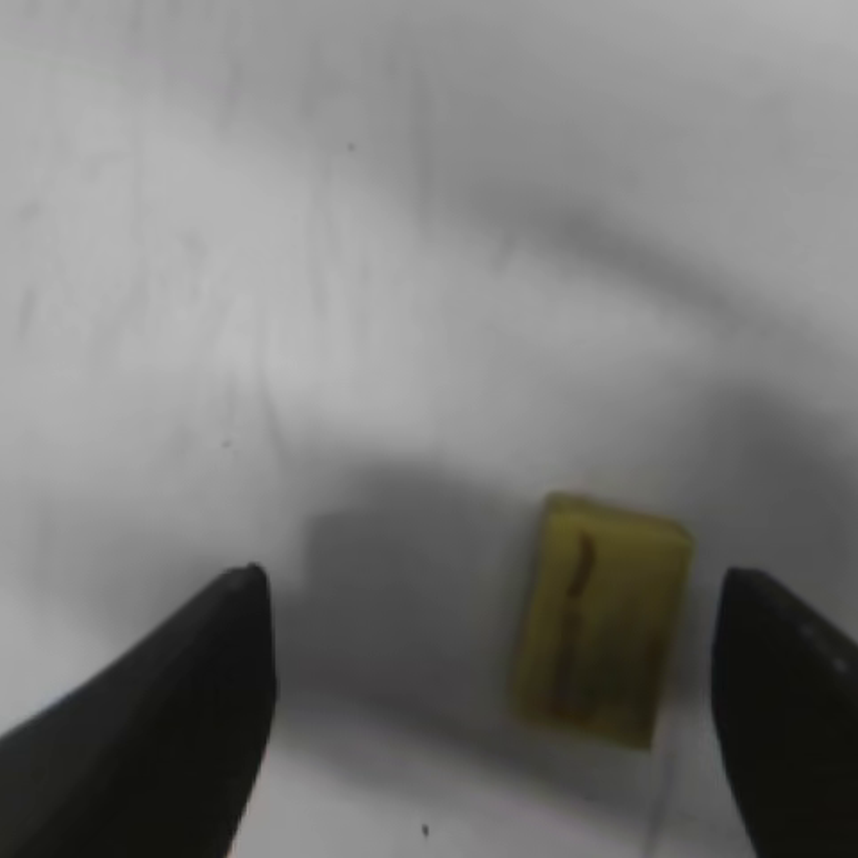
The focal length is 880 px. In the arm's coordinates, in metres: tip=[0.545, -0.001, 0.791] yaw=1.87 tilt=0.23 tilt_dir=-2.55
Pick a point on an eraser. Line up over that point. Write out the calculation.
Eraser: pixel (599, 619)
Going straight down, the gripper lands at: (493, 576)
Offset right in the picture ≈ 0.016 m
Offset up in the picture ≈ -0.002 m
Picture right, in the arm's axes = (cos(yaw), sin(yaw)) = (cos(1.87), sin(1.87)) = (-0.295, 0.956)
Picture up, in the arm's axes = (-sin(yaw), cos(yaw)) = (-0.956, -0.295)
Move = offset right × picture right + offset up × picture up = 0.016 × (-0.295, 0.956) + (-0.002) × (-0.956, -0.295) = (-0.003, 0.016) m
New position = tip + move = (0.545, -0.001) + (-0.003, 0.016) = (0.542, 0.015) m
Length of the move = √((-0.003)² + 0.016²) = 0.016 m
Lined up before moving (within 0.02 m)? 0.016 < 0.02, so yes
